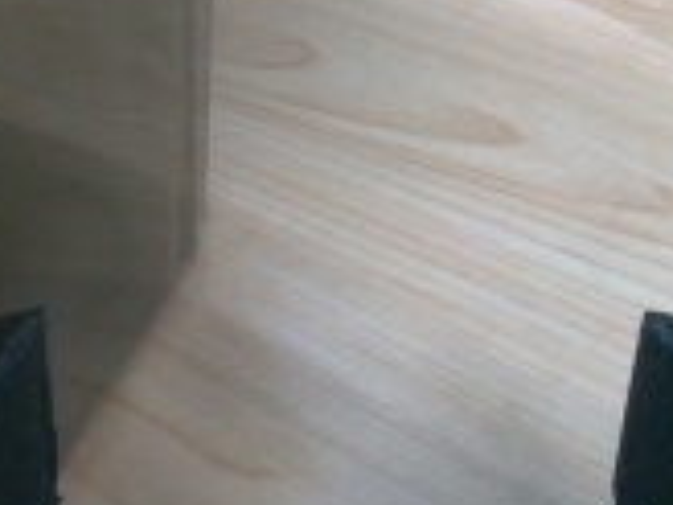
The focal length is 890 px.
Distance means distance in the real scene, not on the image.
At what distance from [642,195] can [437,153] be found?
0.04 metres

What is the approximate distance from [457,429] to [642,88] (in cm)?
9.9

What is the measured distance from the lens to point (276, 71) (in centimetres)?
20.7

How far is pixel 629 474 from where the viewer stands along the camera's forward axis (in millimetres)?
106

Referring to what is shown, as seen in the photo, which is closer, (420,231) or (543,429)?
(543,429)

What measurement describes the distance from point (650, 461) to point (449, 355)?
0.06 m

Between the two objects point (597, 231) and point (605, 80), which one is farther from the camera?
point (605, 80)

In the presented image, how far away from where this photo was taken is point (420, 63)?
0.21 m

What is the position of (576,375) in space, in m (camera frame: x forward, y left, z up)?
(0.158, -0.041, -0.022)

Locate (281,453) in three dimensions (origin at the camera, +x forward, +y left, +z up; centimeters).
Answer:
(14.5, 0.9, -3.3)

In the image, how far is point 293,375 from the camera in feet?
0.51

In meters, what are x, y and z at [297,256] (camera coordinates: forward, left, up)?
(0.172, 0.008, -0.001)

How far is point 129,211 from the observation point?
0.17 metres

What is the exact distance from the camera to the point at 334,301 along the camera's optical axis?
0.543 feet

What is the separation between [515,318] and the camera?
16.5 cm

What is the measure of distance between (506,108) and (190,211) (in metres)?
0.07

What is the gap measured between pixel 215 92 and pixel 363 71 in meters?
0.03

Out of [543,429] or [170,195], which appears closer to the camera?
[543,429]

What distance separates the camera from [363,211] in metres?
0.18

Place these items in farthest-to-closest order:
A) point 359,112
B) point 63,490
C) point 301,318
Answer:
1. point 359,112
2. point 301,318
3. point 63,490

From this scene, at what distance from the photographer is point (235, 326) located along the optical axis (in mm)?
161

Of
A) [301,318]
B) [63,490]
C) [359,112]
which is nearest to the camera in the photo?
[63,490]

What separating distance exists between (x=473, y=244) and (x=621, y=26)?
7.9cm
